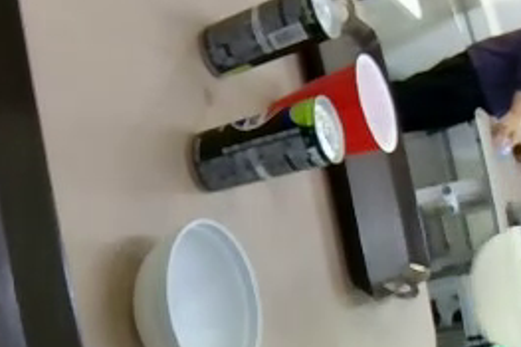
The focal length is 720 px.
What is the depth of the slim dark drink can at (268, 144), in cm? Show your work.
Physical size ≈ 12.0 cm
Edge pixels: (193, 163), (341, 126)
Size in the image = √((341 − 193)² + (163 − 126)²) = 153 px
Depth = focal length × physical size ÷ size in the image = 720 × 12.0 ÷ 153 = 56.5 cm
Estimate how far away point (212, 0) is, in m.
0.66
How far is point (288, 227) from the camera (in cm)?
70.6
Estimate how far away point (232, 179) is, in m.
0.57
